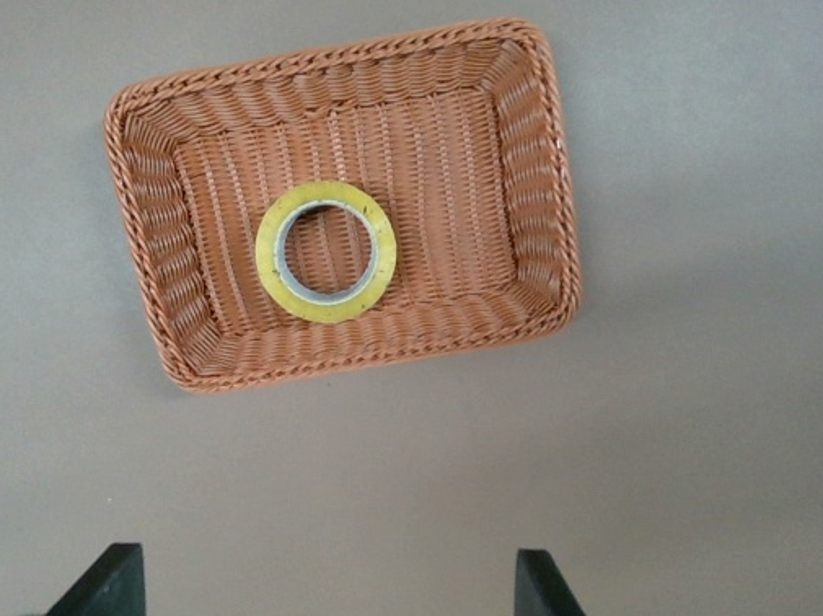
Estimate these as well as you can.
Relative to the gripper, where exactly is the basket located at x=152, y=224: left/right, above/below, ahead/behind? Left 16.5cm / up 13.0cm / forward 35.5cm
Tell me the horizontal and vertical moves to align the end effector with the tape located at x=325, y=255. Left 3.0cm / up 10.7cm
